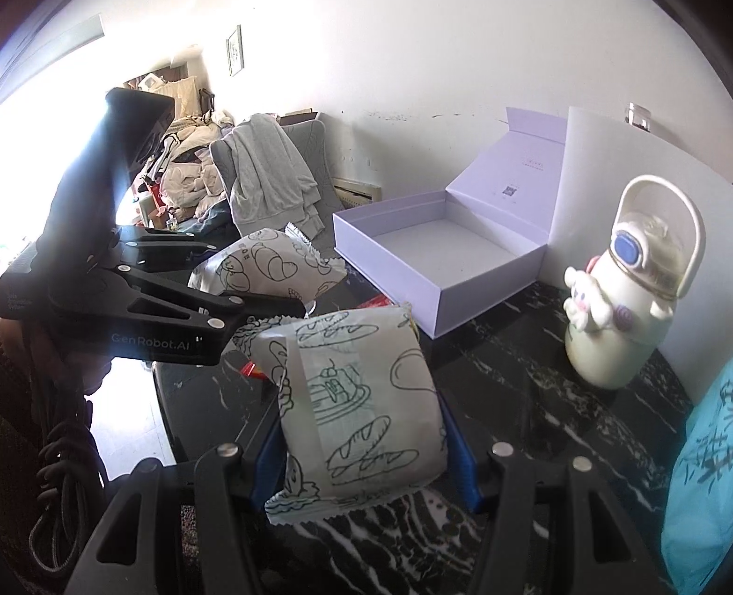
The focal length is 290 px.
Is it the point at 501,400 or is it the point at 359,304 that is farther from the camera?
the point at 359,304

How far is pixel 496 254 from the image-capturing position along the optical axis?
1.297 ft

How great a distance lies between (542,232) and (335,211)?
81.2 centimetres

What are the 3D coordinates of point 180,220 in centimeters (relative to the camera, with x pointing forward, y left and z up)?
(167.6, 130.5, 57.0)

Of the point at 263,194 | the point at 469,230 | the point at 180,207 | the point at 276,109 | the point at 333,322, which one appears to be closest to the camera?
the point at 333,322

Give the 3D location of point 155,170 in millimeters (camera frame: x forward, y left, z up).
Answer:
(1655, 1651, 1041)

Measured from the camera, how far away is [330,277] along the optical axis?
0.16 m

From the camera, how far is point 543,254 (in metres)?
0.32

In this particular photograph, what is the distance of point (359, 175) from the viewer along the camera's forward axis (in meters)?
1.04

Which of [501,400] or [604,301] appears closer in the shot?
[604,301]

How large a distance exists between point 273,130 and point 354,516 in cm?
103.0

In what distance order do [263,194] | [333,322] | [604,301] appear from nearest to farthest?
1. [333,322]
2. [604,301]
3. [263,194]

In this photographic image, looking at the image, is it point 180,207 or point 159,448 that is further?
point 180,207

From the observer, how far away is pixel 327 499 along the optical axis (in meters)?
0.08

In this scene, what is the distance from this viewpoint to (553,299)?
31.6 cm

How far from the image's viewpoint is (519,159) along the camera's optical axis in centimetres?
41.7

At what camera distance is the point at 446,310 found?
0.26 m

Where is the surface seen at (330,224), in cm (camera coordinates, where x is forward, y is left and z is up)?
(101.4, 12.8, 26.4)

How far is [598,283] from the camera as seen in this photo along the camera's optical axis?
18.1 cm

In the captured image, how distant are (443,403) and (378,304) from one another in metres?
0.22

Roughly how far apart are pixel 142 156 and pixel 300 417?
5.16 inches

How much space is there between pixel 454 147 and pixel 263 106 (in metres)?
1.29

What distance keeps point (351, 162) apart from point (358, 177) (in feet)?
0.23
